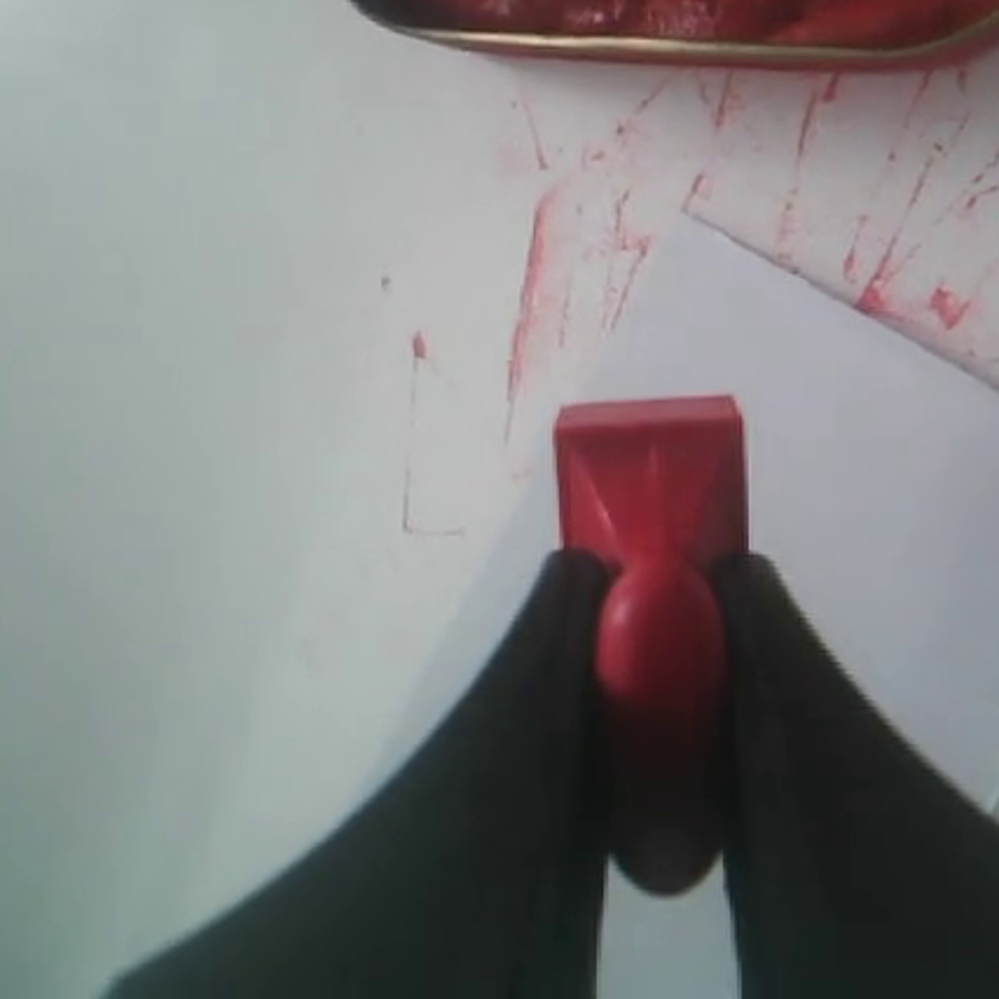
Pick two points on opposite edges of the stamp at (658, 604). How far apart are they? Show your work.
Physical span ~ 4.5 cm
Endpoints: (647, 403), (676, 891)
Span in pixels = sqrt((676 - 647)**2 + (891 - 403)**2) = 489 px
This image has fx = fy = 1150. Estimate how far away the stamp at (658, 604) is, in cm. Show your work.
Distance from the camera = focal length * physical span / span in pixels = 1150 * 4.5 / 489 = 10.6 cm
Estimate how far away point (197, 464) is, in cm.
25.7
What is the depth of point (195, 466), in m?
0.26
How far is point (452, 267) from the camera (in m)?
0.23
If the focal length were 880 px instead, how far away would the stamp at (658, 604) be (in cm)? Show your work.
Distance from the camera = focal length * physical span / span in pixels = 880 * 4.5 / 489 = 8.1 cm
